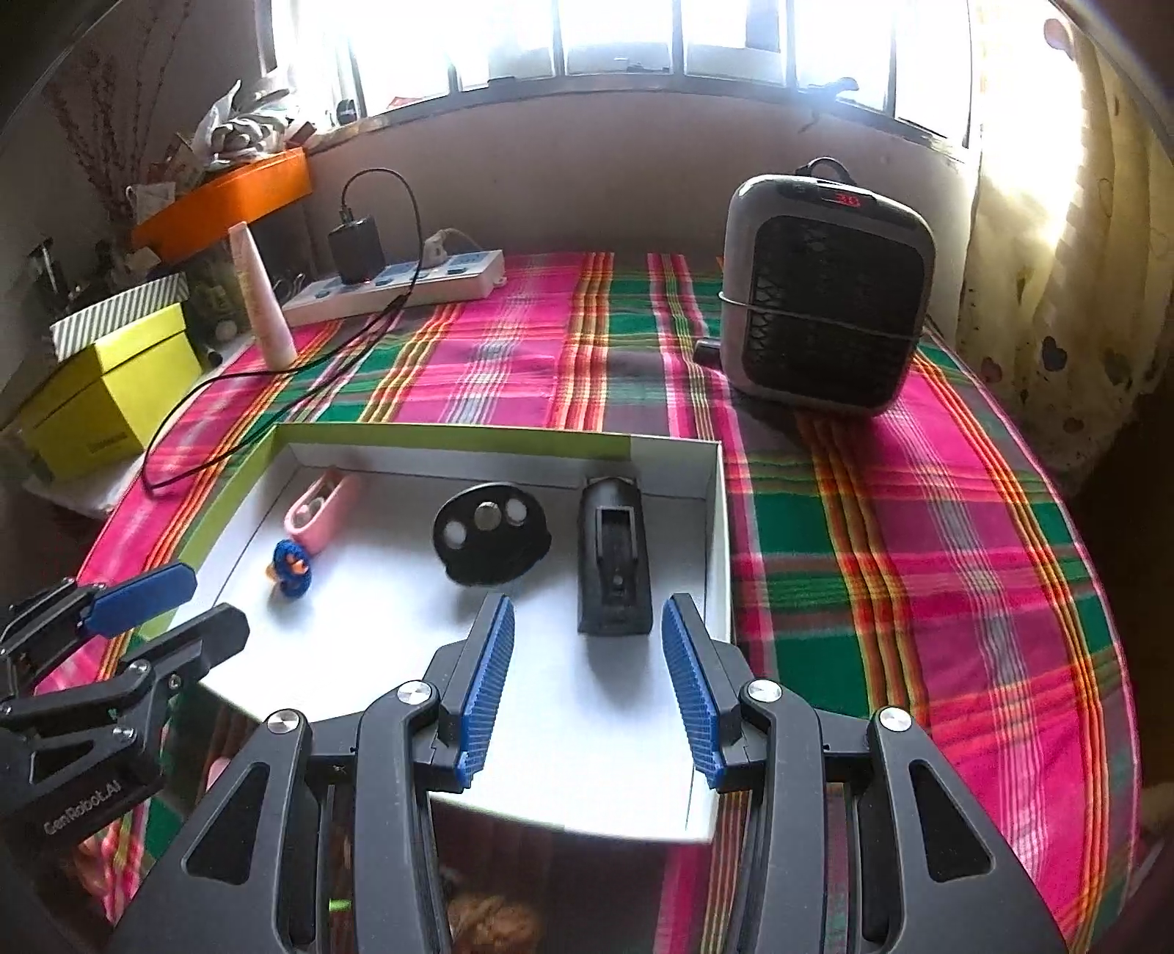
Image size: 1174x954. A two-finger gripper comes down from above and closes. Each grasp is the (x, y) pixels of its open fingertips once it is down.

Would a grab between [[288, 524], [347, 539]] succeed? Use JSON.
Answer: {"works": true}

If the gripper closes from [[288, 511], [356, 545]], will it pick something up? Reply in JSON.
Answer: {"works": true}

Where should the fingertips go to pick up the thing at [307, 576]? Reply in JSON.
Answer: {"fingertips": [[271, 525], [368, 542]]}

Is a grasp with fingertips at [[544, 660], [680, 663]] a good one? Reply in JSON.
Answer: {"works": false, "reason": "misses"}

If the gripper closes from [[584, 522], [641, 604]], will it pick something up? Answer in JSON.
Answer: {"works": false, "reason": "too_narrow"}

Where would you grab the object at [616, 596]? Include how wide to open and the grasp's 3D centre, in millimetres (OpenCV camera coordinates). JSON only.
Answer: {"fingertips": [[551, 564], [670, 558]], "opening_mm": 47, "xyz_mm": [11, 27, 178]}

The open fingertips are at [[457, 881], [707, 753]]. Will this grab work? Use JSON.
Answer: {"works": false, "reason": "slips"}

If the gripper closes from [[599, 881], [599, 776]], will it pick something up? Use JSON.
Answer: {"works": true}

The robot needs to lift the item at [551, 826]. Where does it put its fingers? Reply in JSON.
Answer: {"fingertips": [[586, 870], [587, 786]]}

